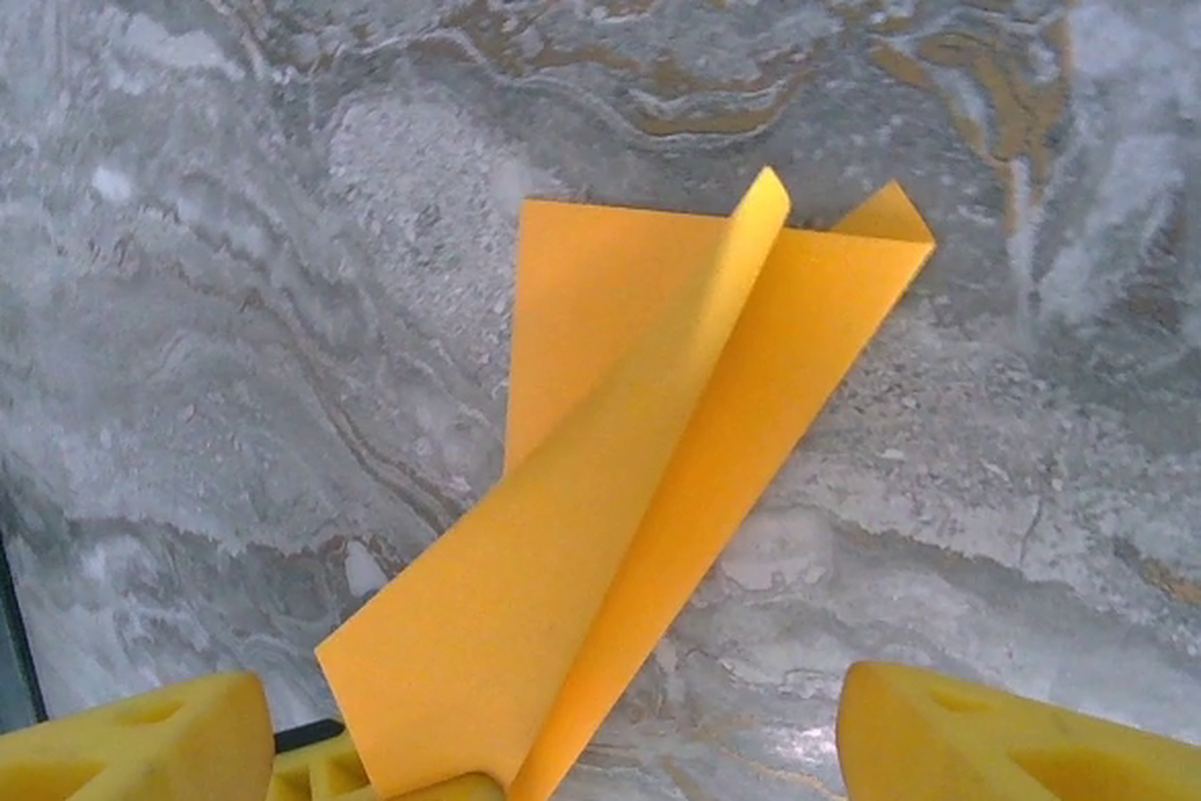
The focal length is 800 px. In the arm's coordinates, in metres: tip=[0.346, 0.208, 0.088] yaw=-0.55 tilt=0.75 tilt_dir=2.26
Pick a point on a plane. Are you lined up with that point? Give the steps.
Plane: at (647, 465)
Going straight down, the gripper lands at: (812, 530)
Offset right in the image ≈ -0.022 m
Offset up in the image ≈ 0.013 m
Image right, in the arm's axes = (cos(yaw), sin(yaw)) = (cos(-0.55), sin(-0.55)) = (0.853, -0.523)
Image up, in the arm's axes = (-sin(yaw), cos(yaw)) = (0.523, 0.853)
Move = offset right × image right + offset up × image up = -0.022 × (0.853, -0.523) + 0.013 × (0.523, 0.853) = (-0.012, 0.023) m
New position = tip + move = (0.346, 0.208) + (-0.012, 0.023) = (0.334, 0.231) m
Distance to move = √((-0.012)² + 0.023²) = 0.026 m
Lined up (within 0.02 m)? 0.026 ≥ 0.02, so no
